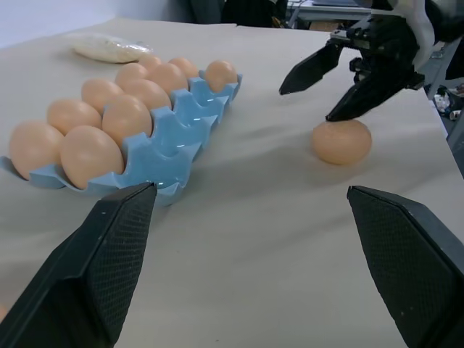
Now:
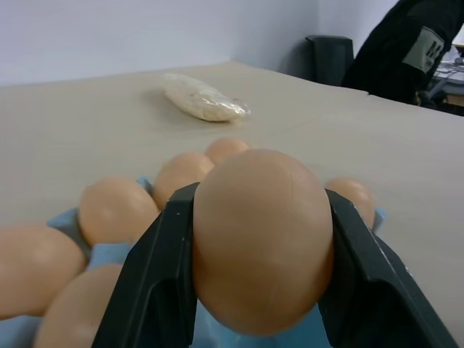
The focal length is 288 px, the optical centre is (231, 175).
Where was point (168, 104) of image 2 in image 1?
[81, 58]
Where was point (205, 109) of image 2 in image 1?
[119, 52]
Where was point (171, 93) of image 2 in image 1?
[81, 47]
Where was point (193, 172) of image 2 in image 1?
[141, 72]
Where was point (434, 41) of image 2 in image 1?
out of view
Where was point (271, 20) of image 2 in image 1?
out of view
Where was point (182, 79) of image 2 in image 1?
[86, 34]
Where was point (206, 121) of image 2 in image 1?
[122, 63]
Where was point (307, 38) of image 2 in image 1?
out of view
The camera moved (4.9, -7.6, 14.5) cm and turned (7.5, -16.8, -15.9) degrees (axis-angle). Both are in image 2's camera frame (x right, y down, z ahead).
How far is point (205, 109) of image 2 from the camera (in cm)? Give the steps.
Match in image 1: (119, 52)
Lens distortion: small
With the camera's turn undone = (119, 52) rotated by (-7.5, 16.8, 15.9) degrees = (239, 87)
Parallax in x = 239 − 205 = 34 px
Pixels from centre = 239 − 231 = 8 px
Depth = (focal length × move right − pixels from centre × move ahead) / parallax = (288 × 4.9 − 8 × 14.5) / 34 = (1411.2 − 116) / 34 = 1295.2 / 34 = 38.1 cm
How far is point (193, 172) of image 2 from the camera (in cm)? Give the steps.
Match in image 1: (141, 72)
Lens distortion: small
With the camera's turn undone = (141, 72) rotated by (-7.5, 16.8, 15.9) degrees = (253, 107)
Parallax in y = 107 − 172 = -65 px
Pixels from centre = 107 − 175 = -68 px
Depth = (focal length × move down − pixels from centre × move ahead) / parallax = (288 × (-7.6) − (-68) × 14.5) / (-65) = (-2188.8 − (-986)) / (-65) = -1202.8 / (-65) = 18.5 cm
